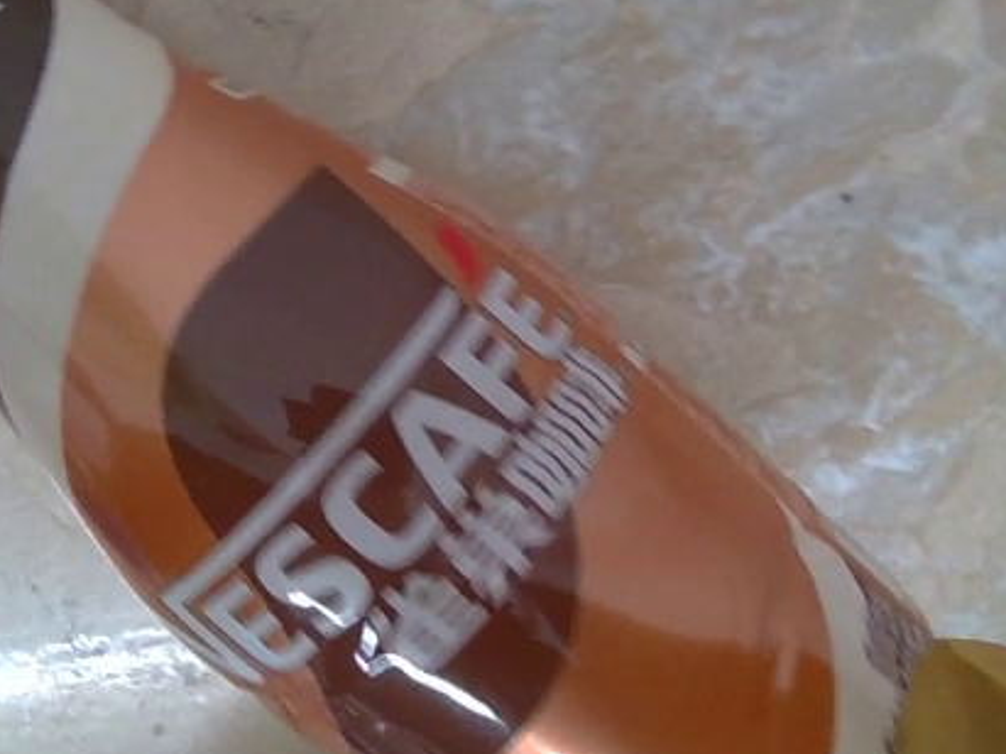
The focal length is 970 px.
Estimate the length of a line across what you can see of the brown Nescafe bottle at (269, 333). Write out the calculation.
Physical span ≈ 4.5 cm
Endpoints: (108, 548), (396, 167)
Span in the image = √((396 - 108)² + (548 - 167)²) = 478 px
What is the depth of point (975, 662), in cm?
8.2
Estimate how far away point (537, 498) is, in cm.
8.6
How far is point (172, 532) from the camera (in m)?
0.084
